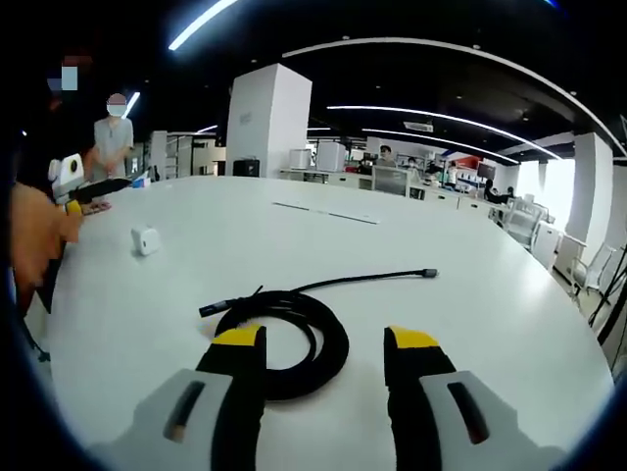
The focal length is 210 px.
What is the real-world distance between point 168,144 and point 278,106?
227.27 inches

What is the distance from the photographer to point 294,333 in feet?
0.48

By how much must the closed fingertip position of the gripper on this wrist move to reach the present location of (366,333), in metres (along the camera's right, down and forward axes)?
(0.022, 0.019, 0.024)

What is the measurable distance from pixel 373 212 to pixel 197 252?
45.5 centimetres

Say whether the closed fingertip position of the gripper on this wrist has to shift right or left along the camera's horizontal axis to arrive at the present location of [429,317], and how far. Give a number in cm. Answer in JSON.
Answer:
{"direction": "right", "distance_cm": 8.7}

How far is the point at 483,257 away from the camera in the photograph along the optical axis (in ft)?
1.03

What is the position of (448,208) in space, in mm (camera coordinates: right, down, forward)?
(583, -150, 853)

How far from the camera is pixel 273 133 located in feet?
9.12

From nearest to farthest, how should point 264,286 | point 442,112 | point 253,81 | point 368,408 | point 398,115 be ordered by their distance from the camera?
point 368,408 → point 264,286 → point 253,81 → point 442,112 → point 398,115

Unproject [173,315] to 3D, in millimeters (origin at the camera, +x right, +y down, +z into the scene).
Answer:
(-132, 65, 136)

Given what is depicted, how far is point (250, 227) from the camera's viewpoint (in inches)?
14.56

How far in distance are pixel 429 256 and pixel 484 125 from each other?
5.71 m

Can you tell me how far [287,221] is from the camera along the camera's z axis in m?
0.42

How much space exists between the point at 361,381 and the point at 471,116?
556.6 cm

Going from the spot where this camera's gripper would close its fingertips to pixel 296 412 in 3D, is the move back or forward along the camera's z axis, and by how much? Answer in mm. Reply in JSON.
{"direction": "back", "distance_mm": 43}

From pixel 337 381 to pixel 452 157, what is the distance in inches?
275.53

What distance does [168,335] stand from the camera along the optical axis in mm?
115

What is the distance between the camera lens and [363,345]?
138 mm

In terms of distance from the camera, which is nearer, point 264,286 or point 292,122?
point 264,286

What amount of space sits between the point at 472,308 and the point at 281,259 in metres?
0.24

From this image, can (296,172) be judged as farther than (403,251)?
Yes

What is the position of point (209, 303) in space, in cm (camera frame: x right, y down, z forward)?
(-10.6, 5.8, 16.2)

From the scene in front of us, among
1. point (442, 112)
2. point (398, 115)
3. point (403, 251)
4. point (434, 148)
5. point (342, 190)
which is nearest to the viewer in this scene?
point (403, 251)

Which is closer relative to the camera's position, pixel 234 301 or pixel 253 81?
pixel 234 301

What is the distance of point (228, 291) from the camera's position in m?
0.18

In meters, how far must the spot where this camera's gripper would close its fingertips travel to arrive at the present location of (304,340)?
0.04

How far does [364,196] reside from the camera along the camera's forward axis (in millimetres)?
829
